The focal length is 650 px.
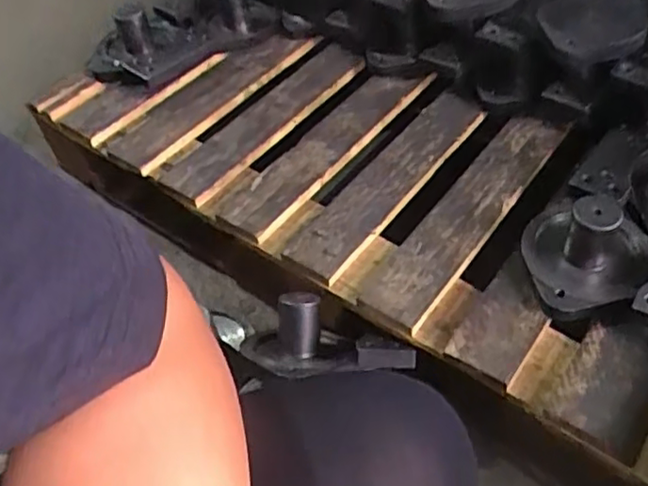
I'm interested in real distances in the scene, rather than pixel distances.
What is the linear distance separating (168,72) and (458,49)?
44.1cm

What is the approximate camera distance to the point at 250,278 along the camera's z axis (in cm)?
93.3

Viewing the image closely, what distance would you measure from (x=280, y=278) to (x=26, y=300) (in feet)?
2.37

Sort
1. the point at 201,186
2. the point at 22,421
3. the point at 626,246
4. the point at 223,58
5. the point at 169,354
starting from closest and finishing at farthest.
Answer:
1. the point at 22,421
2. the point at 169,354
3. the point at 626,246
4. the point at 201,186
5. the point at 223,58

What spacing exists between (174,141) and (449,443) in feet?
2.49

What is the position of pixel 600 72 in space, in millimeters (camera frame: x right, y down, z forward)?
(358, -221, 831)

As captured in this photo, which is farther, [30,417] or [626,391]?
[626,391]

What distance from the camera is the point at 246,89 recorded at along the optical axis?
102.6 centimetres

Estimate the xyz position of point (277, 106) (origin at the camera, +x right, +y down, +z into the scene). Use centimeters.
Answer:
(-7.1, -20.8, 100.4)

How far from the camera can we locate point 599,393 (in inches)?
24.41

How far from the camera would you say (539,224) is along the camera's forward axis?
74.1 centimetres

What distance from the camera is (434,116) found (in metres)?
0.89

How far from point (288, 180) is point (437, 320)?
0.922 ft

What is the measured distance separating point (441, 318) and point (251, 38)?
69.5 centimetres

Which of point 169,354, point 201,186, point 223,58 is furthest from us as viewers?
point 223,58

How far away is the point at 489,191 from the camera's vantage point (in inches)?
31.34

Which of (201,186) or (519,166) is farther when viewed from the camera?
(201,186)

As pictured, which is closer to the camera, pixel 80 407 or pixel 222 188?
pixel 80 407

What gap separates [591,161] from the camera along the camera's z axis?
0.77 meters

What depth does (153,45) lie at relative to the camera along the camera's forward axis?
115.2cm

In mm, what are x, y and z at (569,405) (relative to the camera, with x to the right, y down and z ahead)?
(232, 153, 607)

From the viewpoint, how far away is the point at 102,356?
8.27 inches

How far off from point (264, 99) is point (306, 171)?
206mm
